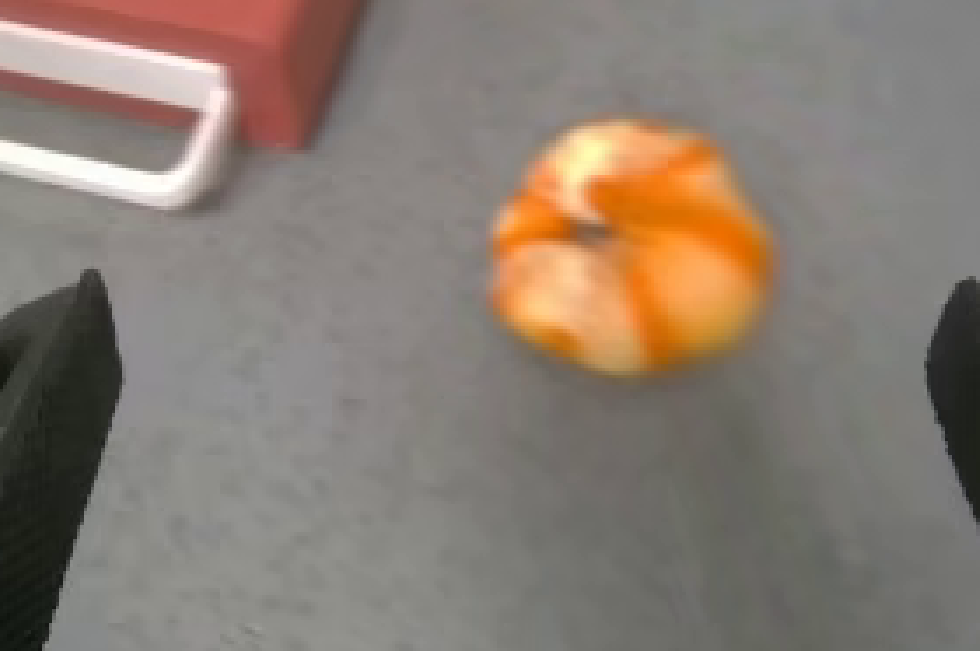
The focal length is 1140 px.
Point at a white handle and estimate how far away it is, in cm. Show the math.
Position in the image: (61, 57)
Endpoints: (33, 179), (62, 35)
Size in the image = √((62 − 33)² + (179 − 35)²) = 147 px
True size ≈ 6.0 cm
Depth = focal length × true size / size in the image = 1140 × 6.0 / 147 = 46.5 cm
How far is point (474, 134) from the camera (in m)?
0.492
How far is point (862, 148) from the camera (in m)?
0.481
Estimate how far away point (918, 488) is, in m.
0.424
